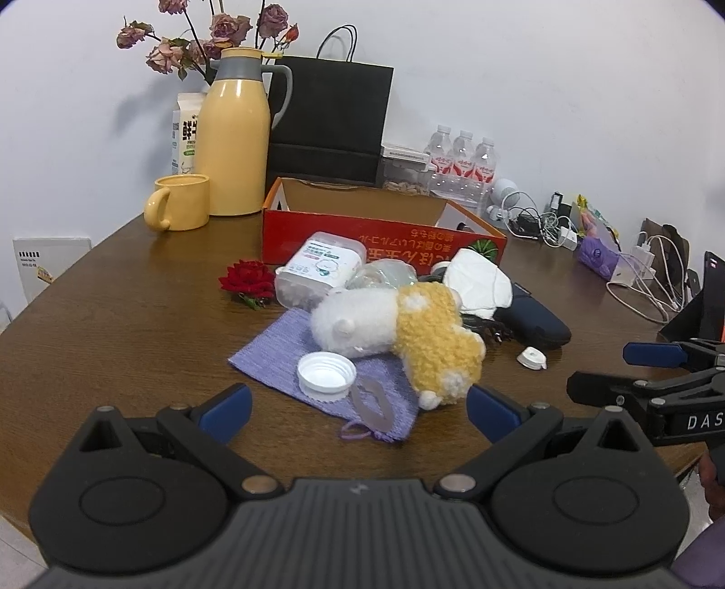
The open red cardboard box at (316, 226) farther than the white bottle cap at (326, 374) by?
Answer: About 158 mm.
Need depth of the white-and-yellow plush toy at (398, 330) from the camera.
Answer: About 241 mm.
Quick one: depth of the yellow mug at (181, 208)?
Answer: About 451 mm.
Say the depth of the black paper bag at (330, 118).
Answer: About 623 mm.
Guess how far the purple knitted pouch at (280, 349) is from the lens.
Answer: About 261 mm.
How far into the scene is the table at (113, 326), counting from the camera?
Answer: About 251 mm.
